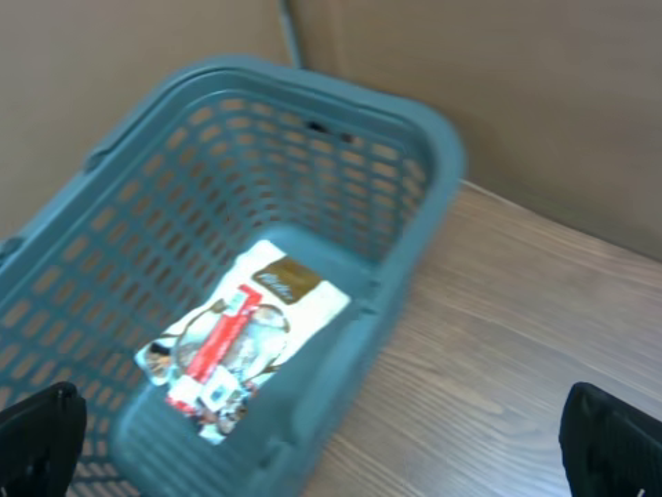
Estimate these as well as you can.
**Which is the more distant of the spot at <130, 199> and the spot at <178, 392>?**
The spot at <178, 392>.

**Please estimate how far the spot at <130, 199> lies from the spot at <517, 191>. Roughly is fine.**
49 cm.

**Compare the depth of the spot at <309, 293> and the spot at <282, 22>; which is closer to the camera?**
The spot at <309, 293>.

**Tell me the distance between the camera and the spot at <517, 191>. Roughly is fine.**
62 cm.

